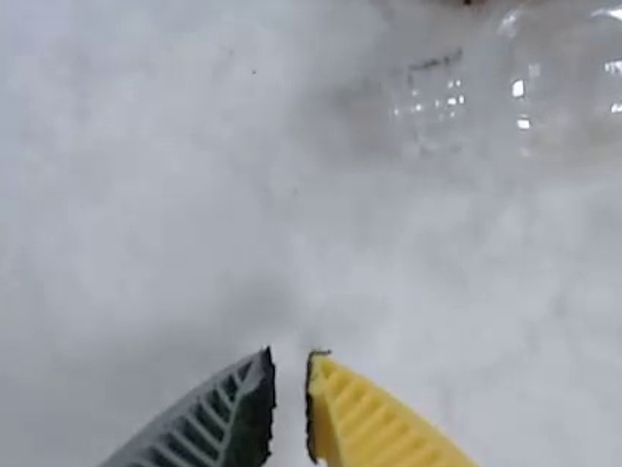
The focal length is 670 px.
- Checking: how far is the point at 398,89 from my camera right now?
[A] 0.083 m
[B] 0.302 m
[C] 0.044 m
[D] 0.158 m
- D
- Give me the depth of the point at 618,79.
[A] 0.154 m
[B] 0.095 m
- A
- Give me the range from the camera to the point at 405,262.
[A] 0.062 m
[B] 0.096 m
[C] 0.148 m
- C
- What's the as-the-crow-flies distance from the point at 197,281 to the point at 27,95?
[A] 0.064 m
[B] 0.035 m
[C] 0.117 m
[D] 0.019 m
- A
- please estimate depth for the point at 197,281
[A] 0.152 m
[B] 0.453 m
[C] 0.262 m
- A
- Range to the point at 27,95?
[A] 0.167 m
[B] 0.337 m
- A
